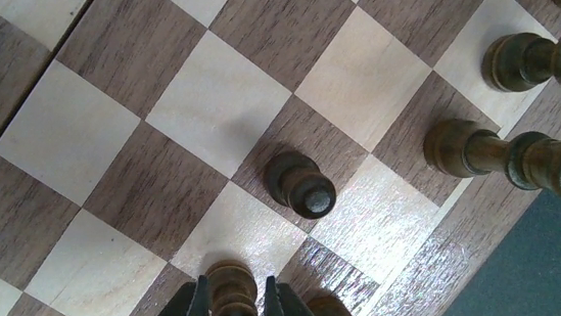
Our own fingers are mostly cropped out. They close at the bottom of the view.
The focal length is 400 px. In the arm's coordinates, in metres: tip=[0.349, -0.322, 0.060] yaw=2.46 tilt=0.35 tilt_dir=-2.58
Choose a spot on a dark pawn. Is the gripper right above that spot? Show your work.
Dark pawn: at (236, 313)
Where the gripper would land: (234, 285)
Gap right in the image ≈ 0.000 m
Gap up in the image ≈ -0.004 m
Image right, in the arm's axes = (cos(yaw), sin(yaw)) = (cos(2.46), sin(2.46)) = (-0.777, 0.630)
Image up, in the arm's axes = (-sin(yaw), cos(yaw)) = (-0.630, -0.777)
Move = gap right × image right + gap up × image up = 0.000 × (-0.777, 0.630) + (-0.004) × (-0.630, -0.777) = (0.003, 0.003) m
Target = tip + move = (0.349, -0.322) + (0.003, 0.003) = (0.352, -0.319) m
Length of the move = √(0.003² + 0.003²) = 0.004 m
Lined up (within 0.02 m)? 0.004 < 0.02, so yes
